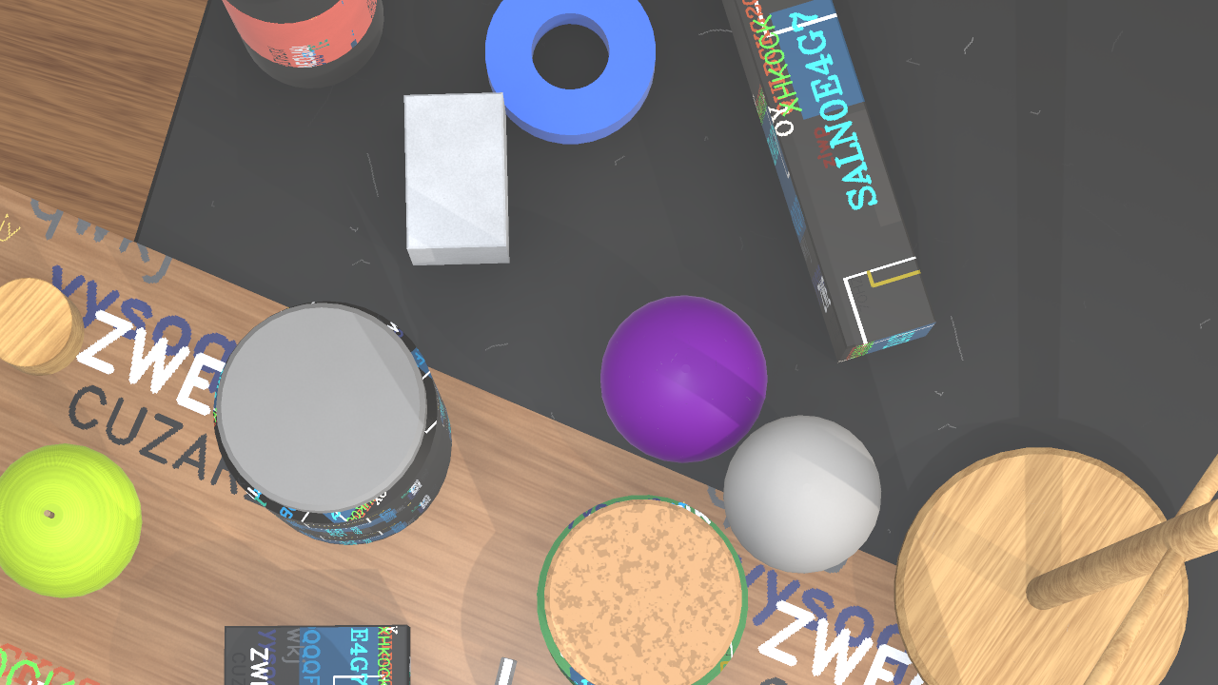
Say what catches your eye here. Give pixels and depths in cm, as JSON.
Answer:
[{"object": "jar", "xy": [641, 596], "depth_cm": 115.3}, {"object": "cylinder", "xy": [38, 327], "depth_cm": 125.7}]

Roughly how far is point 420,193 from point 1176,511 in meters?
0.333

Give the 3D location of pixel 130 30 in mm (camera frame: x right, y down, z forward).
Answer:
(-343, -223, 2255)

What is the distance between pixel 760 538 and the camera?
1228 mm

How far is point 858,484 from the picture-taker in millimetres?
1225

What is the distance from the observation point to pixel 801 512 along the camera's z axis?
3.994ft

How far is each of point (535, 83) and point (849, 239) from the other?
0.145 metres

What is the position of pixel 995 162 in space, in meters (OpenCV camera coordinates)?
(0.160, -0.075, 1.301)

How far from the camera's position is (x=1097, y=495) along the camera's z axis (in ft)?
4.153

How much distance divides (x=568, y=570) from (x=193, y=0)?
1186 mm

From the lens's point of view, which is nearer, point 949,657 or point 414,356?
point 414,356

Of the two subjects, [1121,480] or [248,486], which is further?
[1121,480]

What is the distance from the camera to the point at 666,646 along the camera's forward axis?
45.32 inches

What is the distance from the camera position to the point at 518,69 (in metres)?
1.286

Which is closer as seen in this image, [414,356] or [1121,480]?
[414,356]

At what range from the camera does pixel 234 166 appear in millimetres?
1300

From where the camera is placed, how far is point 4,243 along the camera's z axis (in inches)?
50.90

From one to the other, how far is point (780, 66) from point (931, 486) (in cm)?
18.2
